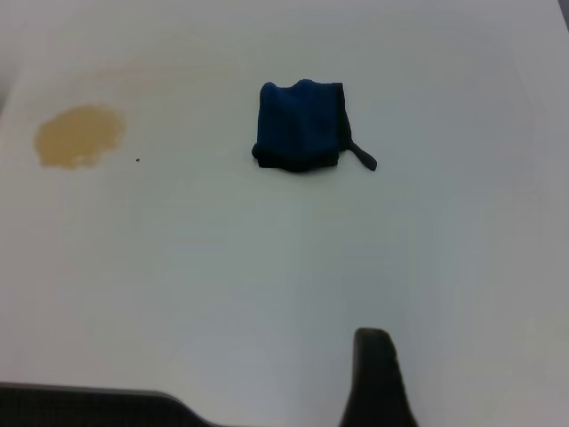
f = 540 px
How wide do my fingers need to spread to hold the tan tea stain?
Answer:
roughly 0.098 meters
Give me the depth of the tan tea stain.
Answer:
roughly 0.611 meters
